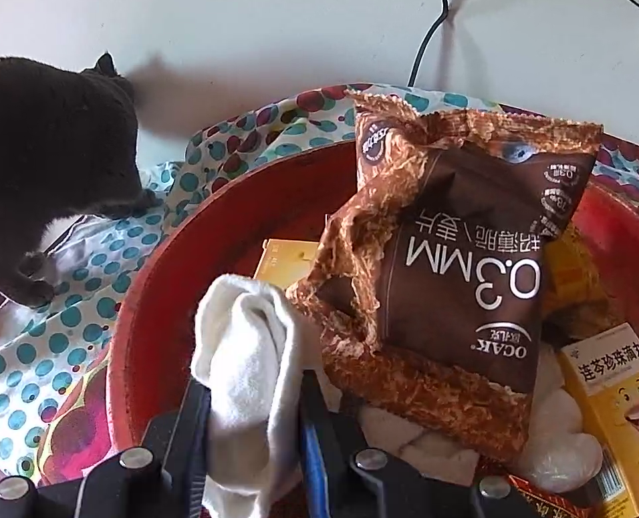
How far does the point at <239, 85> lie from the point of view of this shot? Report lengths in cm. 52.1 centimetres
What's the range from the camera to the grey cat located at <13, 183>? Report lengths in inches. 13.9 inches
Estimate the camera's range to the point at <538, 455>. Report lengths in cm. 12.5 centimetres
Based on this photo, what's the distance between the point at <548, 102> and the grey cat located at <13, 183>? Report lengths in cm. 62.1 centimetres
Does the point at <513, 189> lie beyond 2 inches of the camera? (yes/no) Yes
